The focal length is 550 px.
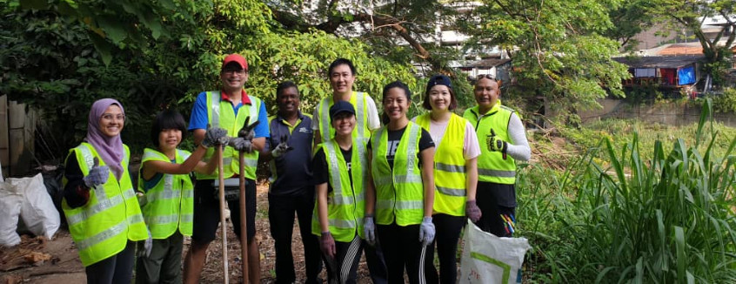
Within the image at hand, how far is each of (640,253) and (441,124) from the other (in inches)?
49.1

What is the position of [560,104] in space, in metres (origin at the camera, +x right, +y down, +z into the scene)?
(3.19, -0.63, 9.07)

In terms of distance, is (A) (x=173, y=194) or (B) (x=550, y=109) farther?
(B) (x=550, y=109)

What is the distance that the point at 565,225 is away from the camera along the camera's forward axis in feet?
11.5

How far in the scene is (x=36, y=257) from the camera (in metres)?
4.53

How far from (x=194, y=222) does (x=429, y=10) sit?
653 centimetres

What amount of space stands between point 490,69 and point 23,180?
13.8 metres

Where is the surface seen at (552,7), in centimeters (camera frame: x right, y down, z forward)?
(267, -194, 791)

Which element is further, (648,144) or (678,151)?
(648,144)

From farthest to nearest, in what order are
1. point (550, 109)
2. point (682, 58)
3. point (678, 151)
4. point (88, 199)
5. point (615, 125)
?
point (682, 58)
point (615, 125)
point (550, 109)
point (678, 151)
point (88, 199)

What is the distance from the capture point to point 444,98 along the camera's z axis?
2.95 meters

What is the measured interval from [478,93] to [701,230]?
1355mm

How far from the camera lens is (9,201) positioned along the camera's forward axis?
480 cm

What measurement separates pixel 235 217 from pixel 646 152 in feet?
13.7

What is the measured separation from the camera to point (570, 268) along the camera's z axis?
336 centimetres

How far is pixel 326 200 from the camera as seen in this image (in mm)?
2922

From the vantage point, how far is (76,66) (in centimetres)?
624

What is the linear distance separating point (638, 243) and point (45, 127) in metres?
8.14

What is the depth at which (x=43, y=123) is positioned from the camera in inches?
320

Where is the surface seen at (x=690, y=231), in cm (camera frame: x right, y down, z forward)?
(160, 44, 271)

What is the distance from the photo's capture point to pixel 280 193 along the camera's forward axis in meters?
3.38

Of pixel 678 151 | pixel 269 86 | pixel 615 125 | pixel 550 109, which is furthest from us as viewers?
pixel 615 125

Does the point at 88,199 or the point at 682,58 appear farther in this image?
the point at 682,58
